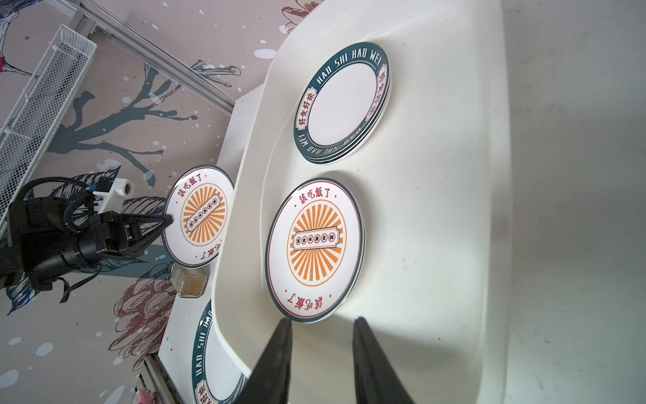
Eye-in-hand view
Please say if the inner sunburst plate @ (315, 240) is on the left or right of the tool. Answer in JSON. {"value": "left"}
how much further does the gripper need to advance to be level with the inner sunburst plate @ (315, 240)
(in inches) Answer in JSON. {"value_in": 7.8}
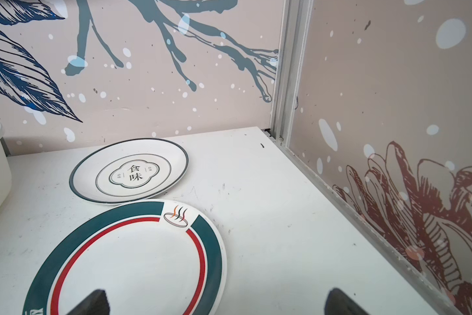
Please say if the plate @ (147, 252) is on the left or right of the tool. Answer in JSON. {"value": "left"}
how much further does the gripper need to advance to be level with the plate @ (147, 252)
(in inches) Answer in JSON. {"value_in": 4.9}
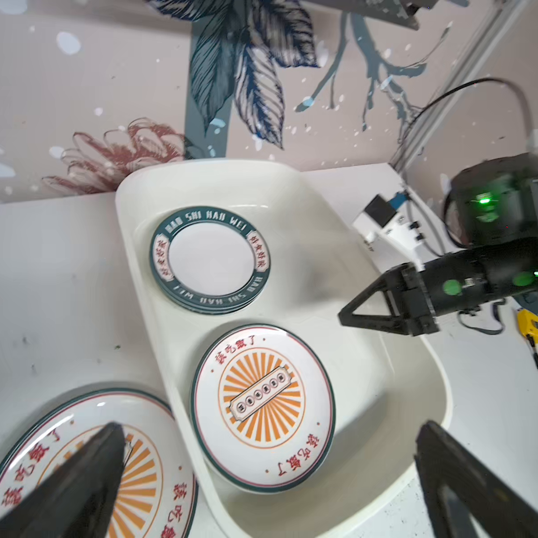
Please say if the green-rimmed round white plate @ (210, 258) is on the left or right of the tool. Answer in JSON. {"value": "left"}
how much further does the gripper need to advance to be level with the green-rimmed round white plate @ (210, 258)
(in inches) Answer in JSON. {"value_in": 14.1}
